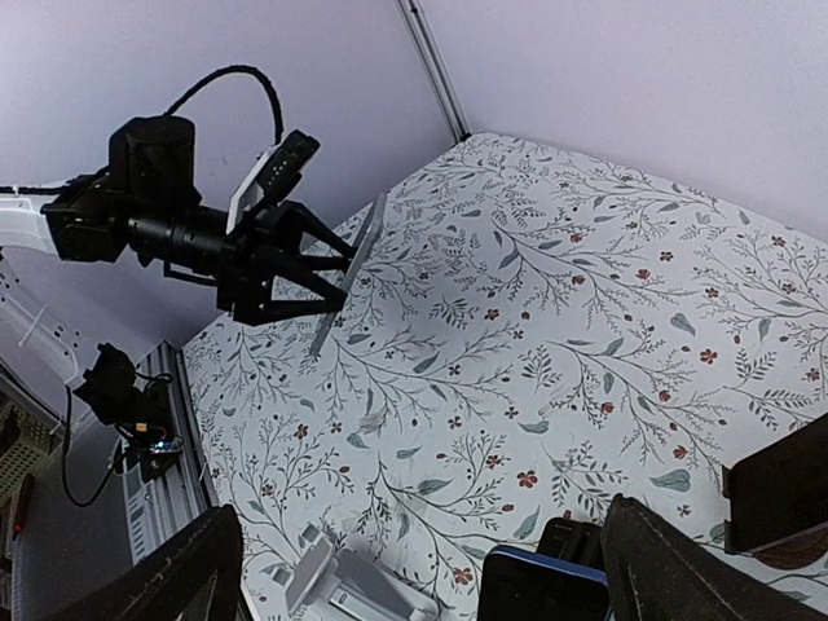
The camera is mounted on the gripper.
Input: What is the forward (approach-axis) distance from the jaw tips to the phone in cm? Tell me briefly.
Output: 4.7 centimeters forward.
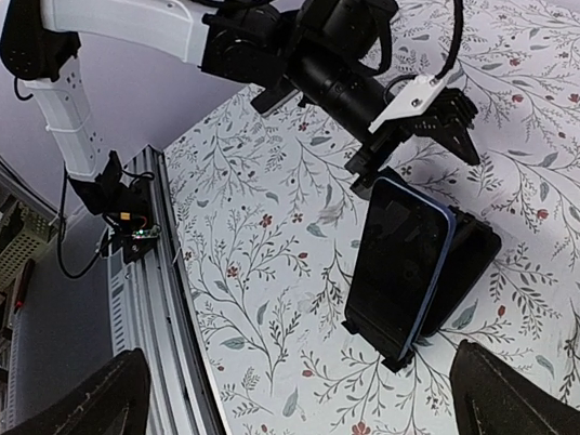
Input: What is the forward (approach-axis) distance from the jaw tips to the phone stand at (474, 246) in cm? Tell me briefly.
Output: 18.8 centimeters forward.
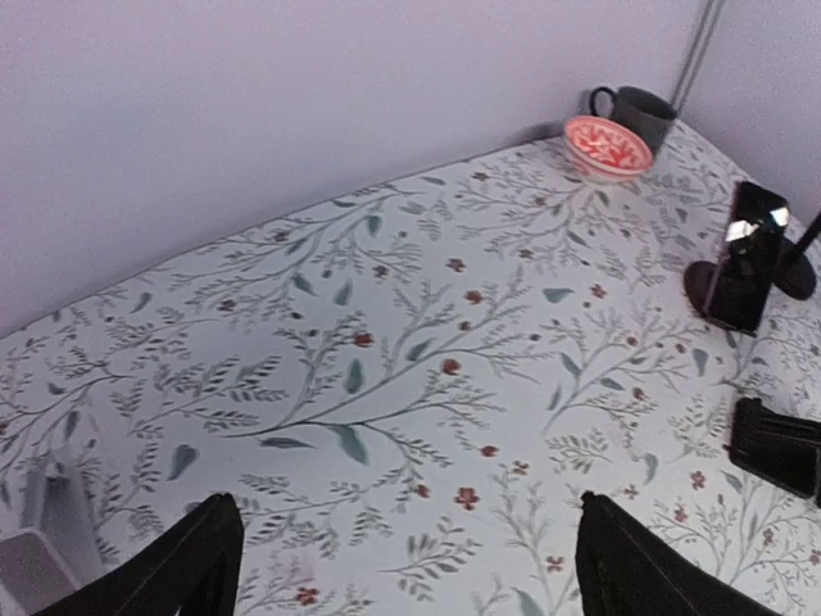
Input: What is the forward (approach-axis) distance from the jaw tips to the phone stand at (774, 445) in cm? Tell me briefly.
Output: 13.3 centimeters forward.
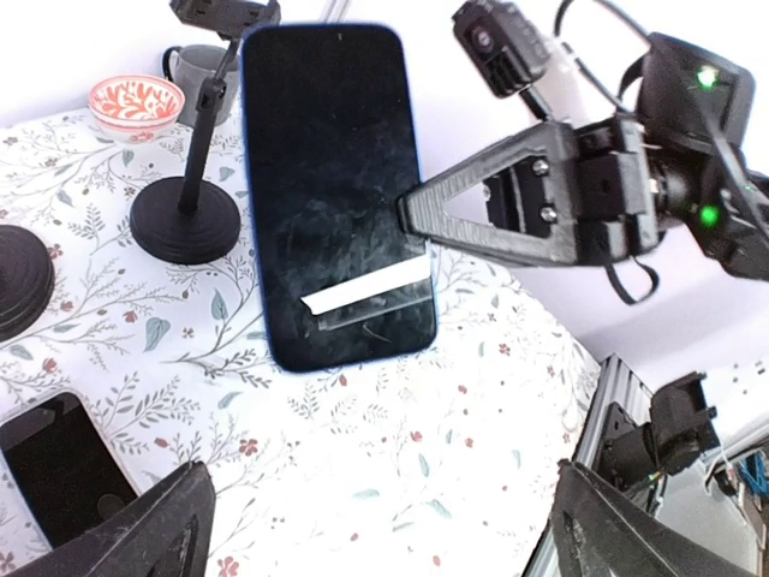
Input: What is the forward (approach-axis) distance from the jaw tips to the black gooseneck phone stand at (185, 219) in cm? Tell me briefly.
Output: 27.9 centimeters forward.
